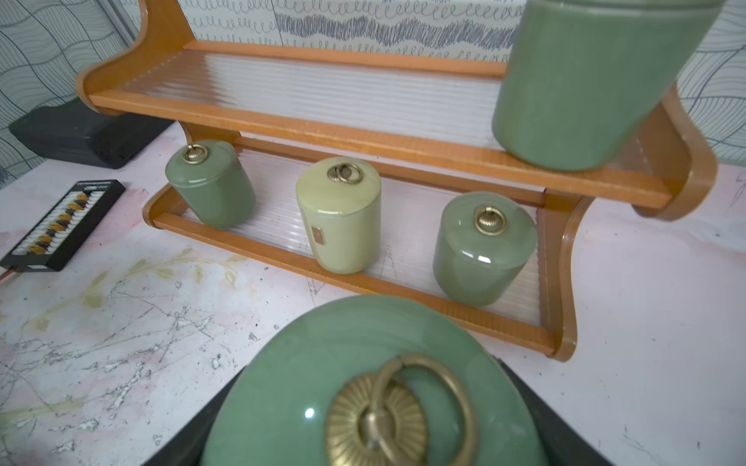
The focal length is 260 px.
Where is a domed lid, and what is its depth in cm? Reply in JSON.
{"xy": [338, 186], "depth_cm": 22.7}
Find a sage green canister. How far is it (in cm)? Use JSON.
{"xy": [206, 173], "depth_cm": 27.7}
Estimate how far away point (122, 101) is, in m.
0.245
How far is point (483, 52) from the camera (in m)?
0.403
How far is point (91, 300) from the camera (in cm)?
30.6
